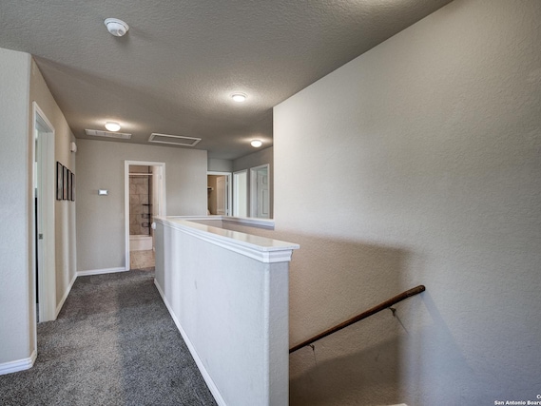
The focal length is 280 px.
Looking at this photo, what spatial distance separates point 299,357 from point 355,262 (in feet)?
4.26

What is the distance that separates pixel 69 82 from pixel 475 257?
3479mm

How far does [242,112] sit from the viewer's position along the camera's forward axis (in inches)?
141

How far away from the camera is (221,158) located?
7.19m

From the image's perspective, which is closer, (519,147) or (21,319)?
(519,147)

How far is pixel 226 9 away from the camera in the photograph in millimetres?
1656

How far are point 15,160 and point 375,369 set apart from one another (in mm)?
3022

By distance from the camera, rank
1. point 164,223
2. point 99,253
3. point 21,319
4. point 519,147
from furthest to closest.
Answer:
point 99,253 > point 164,223 > point 21,319 > point 519,147

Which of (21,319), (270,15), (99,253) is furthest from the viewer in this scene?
(99,253)

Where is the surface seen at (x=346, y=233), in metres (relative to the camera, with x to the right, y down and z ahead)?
(0.62, 0.25, 2.29)

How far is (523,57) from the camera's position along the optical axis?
1.32 m

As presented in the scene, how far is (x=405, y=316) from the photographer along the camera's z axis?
1814mm

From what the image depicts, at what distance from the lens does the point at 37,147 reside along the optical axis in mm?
2969

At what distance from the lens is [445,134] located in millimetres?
1627

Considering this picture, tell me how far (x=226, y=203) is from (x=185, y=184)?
188 cm

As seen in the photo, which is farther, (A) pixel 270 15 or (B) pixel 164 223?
(B) pixel 164 223

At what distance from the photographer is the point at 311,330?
2707 millimetres

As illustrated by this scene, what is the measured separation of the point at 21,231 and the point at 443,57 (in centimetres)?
307

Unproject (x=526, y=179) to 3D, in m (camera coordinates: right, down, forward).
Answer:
(1.20, -0.11, 1.31)

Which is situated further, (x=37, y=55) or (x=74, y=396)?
(x=37, y=55)

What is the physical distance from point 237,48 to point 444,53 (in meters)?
1.35

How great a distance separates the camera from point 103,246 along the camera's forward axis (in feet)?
16.7

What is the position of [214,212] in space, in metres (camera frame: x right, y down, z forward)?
(-1.86, 0.32, 9.43)
